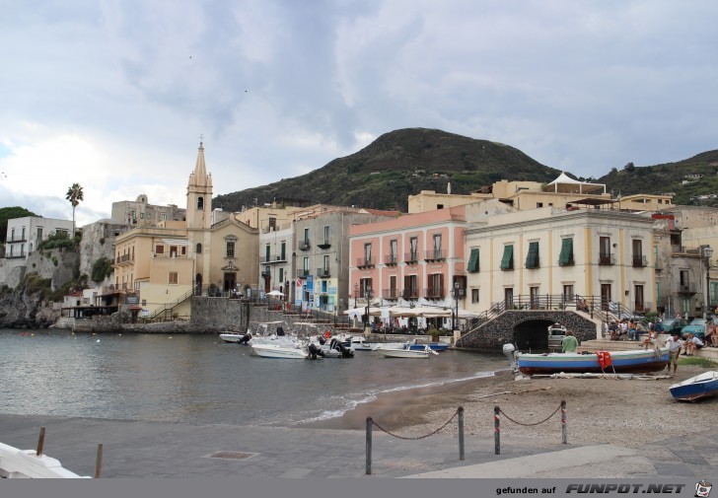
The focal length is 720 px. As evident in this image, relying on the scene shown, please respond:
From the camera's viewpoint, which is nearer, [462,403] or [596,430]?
[596,430]

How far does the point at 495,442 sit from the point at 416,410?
957 cm

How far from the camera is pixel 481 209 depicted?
57312 millimetres

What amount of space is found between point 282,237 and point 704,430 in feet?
207

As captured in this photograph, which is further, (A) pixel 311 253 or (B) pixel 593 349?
(A) pixel 311 253

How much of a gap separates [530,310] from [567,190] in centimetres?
2901

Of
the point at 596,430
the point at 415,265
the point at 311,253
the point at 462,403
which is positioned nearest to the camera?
the point at 596,430

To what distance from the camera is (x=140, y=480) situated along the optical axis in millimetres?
9562

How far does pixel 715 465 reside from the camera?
11.5 m

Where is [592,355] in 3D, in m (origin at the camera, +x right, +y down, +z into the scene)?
(9.13, 4.17, 28.23)

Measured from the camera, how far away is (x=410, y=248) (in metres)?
58.9

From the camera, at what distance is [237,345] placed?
5853 centimetres

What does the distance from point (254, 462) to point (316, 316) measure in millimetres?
53306

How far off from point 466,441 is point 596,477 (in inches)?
174

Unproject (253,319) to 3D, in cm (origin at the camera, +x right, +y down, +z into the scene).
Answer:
(-1035, 690, 7106)

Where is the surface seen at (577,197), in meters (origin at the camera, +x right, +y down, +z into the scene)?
(19.67, -4.62, 64.94)

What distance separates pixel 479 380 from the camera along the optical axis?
1204 inches

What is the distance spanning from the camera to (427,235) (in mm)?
57500

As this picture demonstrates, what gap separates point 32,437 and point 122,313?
66.0 m

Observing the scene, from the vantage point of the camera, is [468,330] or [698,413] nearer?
[698,413]

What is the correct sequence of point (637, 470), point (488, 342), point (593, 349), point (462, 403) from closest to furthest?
1. point (637, 470)
2. point (462, 403)
3. point (593, 349)
4. point (488, 342)

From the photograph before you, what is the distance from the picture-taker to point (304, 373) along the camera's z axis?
35438mm

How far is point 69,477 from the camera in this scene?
8039 millimetres
